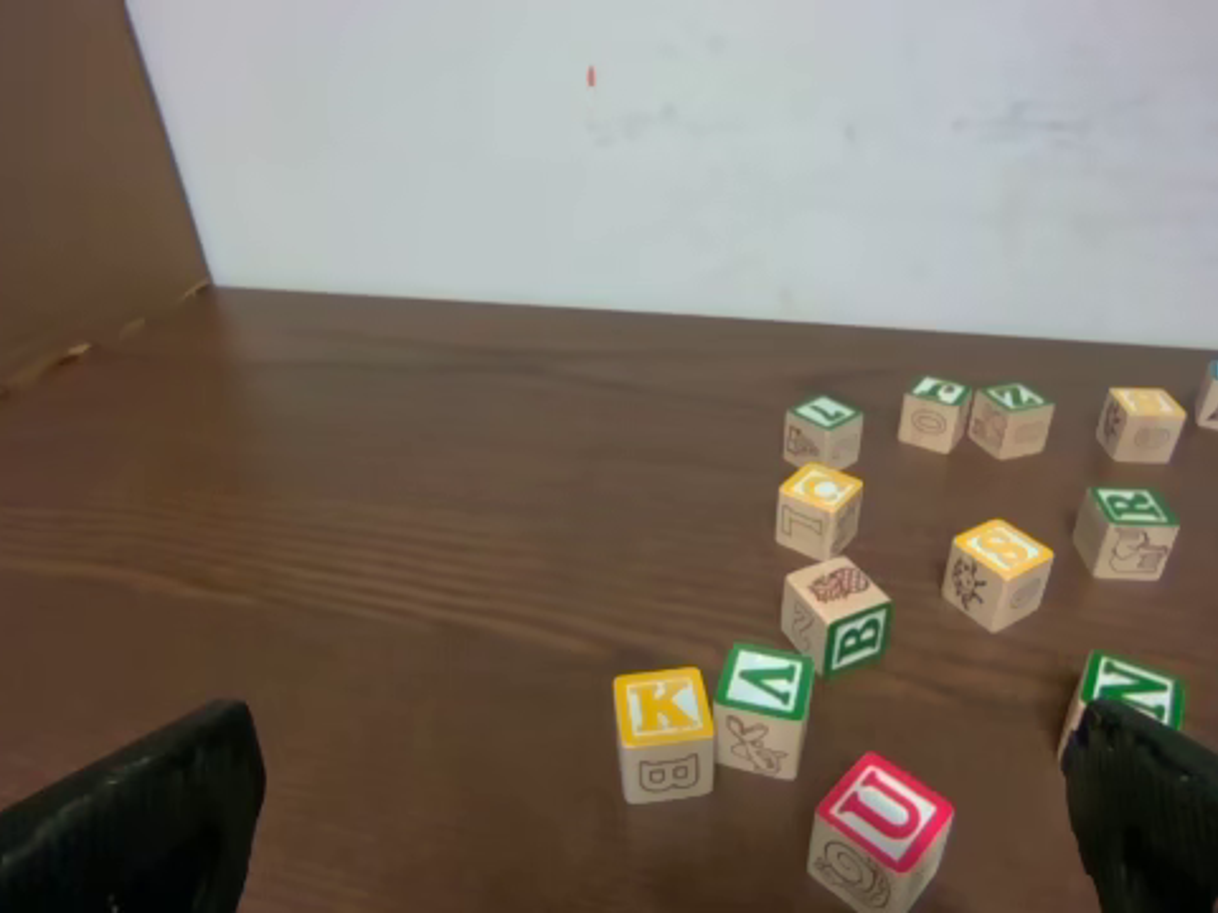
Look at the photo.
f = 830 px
breadth of the green block near x=767, y=675 = 3.0 cm
distance from camera to the green block near x=767, y=675 = 28.2 cm
